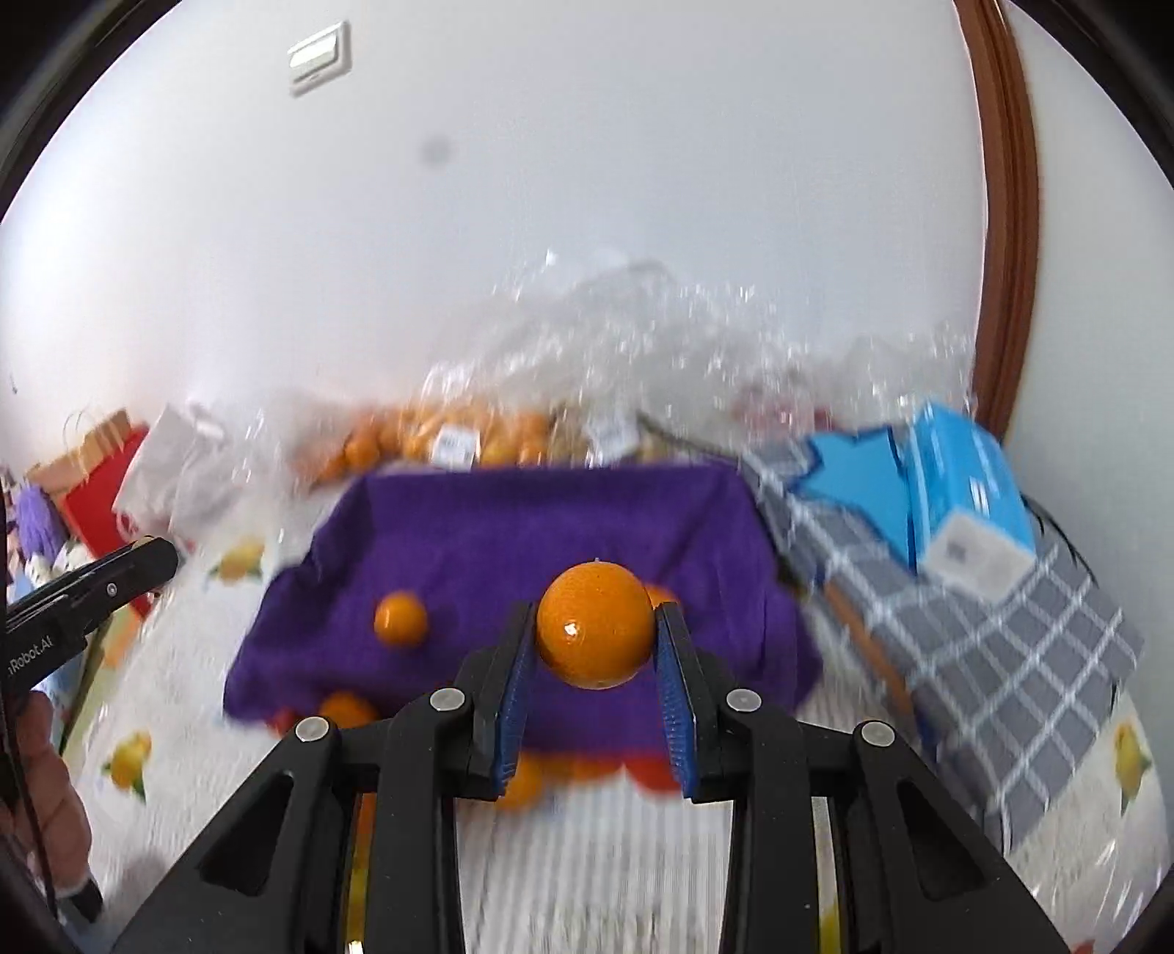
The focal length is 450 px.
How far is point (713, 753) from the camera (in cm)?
6.6
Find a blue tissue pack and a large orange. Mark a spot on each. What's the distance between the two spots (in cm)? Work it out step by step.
Blue tissue pack: at (968, 514), depth ≈ 20.6 cm
Large orange: at (596, 627), depth ≈ 10.4 cm
Offset in the image plane ≈ 22.7 cm
Depth offset = 20.6 - 10.4 = 10.2 cm
Distance = sqrt(offset in the image plane^2 + depth offset^2) = sqrt(22.7^2 + 10.2^2) = 24.9 cm
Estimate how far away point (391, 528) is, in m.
0.362
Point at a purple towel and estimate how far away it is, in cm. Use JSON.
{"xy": [483, 541], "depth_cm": 34.5}
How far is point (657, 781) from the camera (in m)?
0.193
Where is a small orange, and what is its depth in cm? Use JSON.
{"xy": [401, 617], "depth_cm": 25.3}
